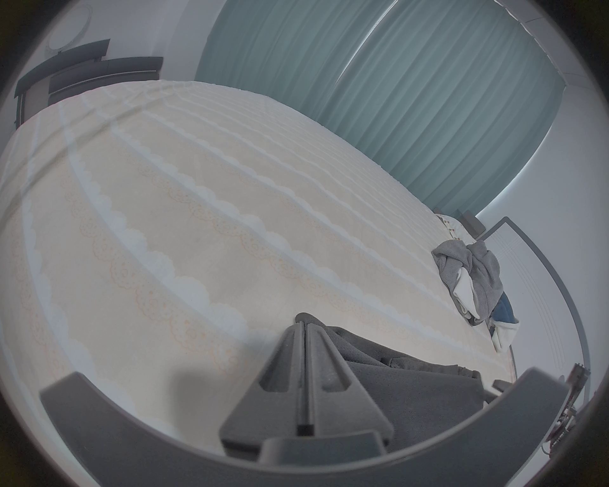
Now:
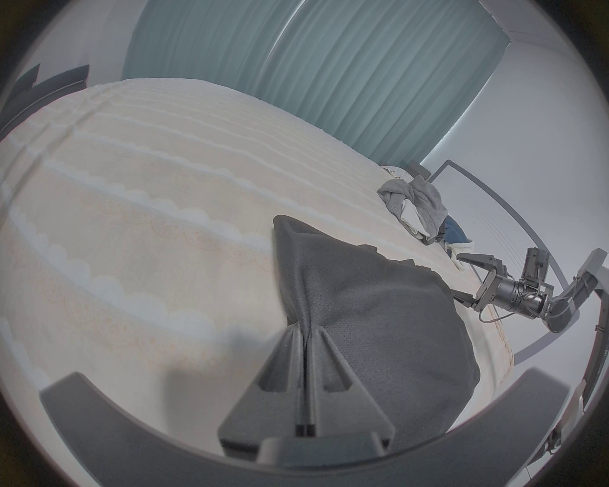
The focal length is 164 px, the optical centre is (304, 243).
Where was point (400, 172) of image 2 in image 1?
[455, 223]
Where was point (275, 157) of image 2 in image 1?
[325, 200]
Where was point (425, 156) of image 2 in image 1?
[482, 208]
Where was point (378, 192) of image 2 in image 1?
[433, 253]
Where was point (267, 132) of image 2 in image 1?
[323, 164]
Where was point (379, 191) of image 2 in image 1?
[434, 252]
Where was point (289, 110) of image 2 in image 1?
[350, 141]
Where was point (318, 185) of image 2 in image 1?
[370, 246]
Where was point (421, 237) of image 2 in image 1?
[469, 317]
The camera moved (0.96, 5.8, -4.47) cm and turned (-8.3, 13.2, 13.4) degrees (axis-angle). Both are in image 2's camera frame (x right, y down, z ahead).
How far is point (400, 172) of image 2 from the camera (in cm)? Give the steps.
Match in image 1: (455, 223)
Lens distortion: too large to triangulate
Estimated depth ≈ 107.6 cm
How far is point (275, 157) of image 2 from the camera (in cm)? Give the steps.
Match in image 1: (325, 200)
Lens distortion: too large to triangulate
Estimated depth ≈ 27.0 cm
